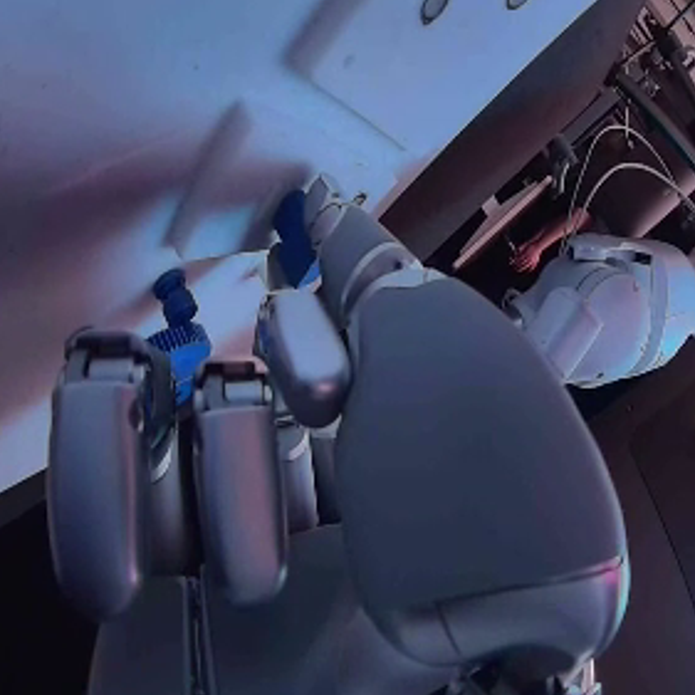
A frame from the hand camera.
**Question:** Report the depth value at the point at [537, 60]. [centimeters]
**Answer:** roughly 17.4 cm

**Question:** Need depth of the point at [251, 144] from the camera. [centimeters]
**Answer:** roughly 8.7 cm

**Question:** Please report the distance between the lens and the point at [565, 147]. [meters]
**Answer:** roughly 0.939 m

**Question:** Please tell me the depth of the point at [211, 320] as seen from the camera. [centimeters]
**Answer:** roughly 18.3 cm

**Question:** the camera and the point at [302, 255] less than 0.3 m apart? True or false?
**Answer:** true

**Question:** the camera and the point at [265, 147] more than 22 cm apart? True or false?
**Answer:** false

